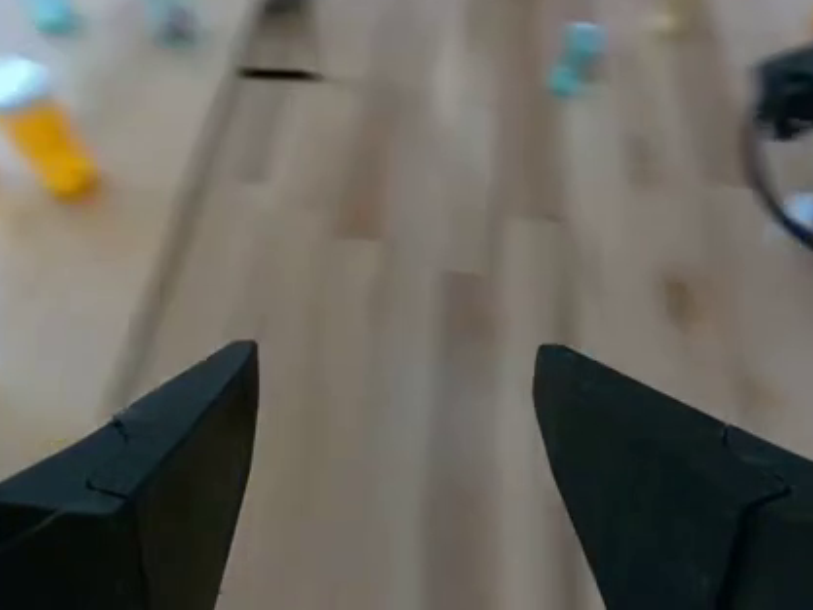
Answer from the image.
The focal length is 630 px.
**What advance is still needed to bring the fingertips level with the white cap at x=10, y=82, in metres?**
0.148 metres.

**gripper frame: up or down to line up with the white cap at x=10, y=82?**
Up.

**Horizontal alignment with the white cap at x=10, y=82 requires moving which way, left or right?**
Left.

